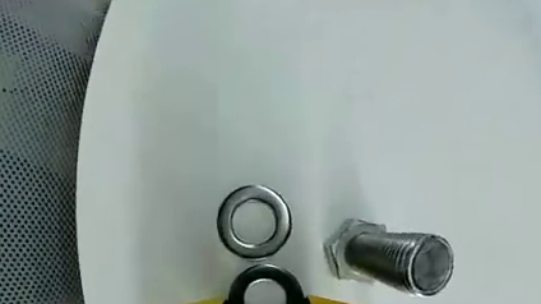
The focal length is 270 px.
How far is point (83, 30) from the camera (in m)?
0.158
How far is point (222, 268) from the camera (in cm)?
13.0
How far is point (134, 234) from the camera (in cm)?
13.3
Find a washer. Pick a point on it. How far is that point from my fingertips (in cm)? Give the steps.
Where the fingertips would meet: at (277, 292), depth ≈ 12.8 cm
Washer: at (262, 194), depth ≈ 13.5 cm
Forward = object depth − fingertip depth = 13.5 − 12.8 = 0.7 cm
Right of the fingertips ≈ -0.8 cm
Down from the fingertips ≈ -4.9 cm
Straight-line distance = √(forward² + right² + down²) = √(0.7² + (-0.8)² + (-4.9)²) = 5.0 cm
